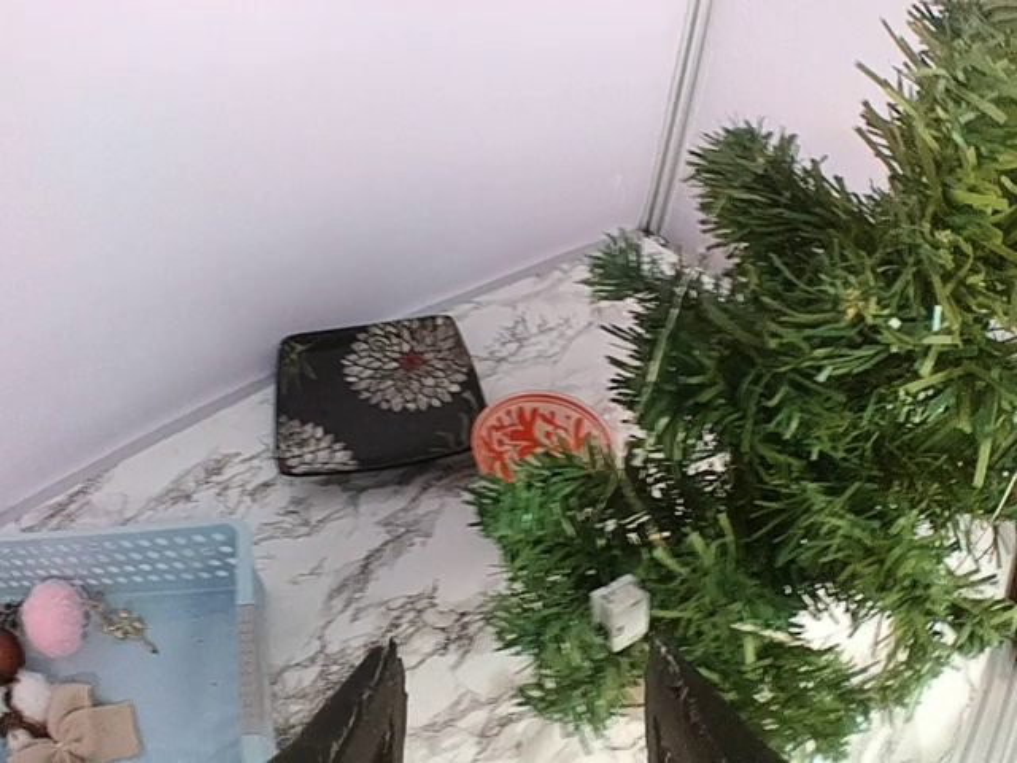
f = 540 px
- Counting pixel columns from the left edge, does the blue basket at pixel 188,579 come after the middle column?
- no
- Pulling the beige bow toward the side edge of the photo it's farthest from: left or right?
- right
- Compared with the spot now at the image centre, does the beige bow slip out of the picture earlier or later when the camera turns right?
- earlier
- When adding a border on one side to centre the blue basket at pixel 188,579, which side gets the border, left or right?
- left
